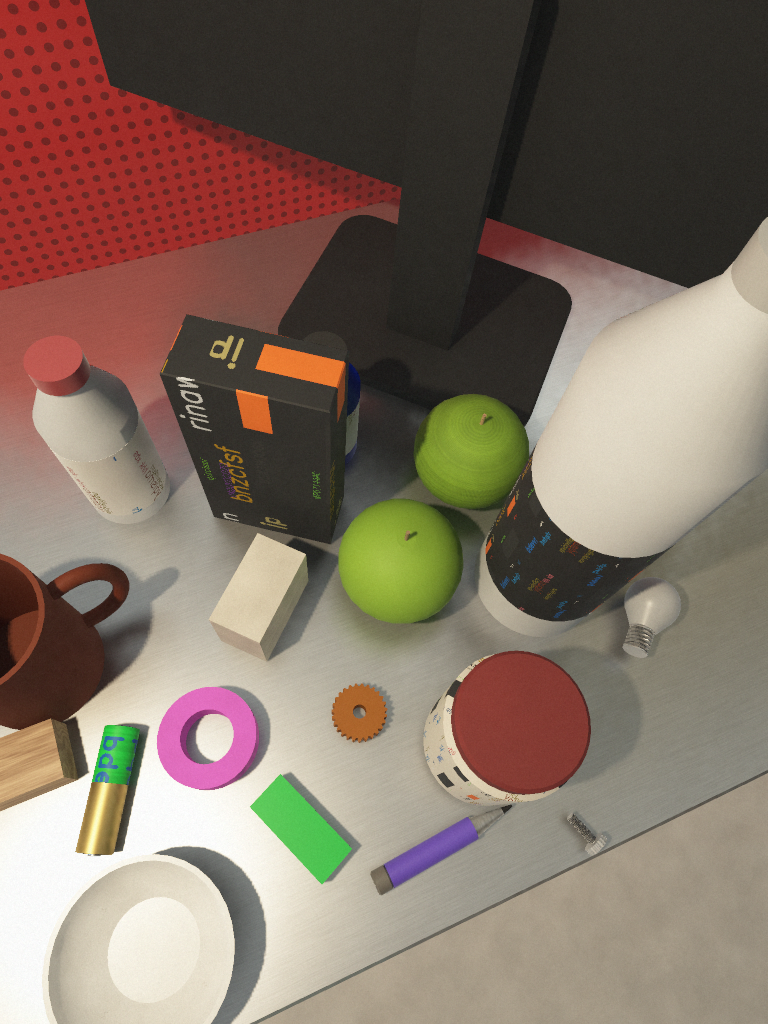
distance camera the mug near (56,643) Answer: 0.369m
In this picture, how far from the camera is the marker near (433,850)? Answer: 0.401m
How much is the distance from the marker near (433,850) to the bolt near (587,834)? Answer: 0.096m
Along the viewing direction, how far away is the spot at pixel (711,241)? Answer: 0.418m
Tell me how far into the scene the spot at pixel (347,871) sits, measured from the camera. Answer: 0.405m
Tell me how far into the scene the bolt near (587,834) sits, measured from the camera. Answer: 0.414m
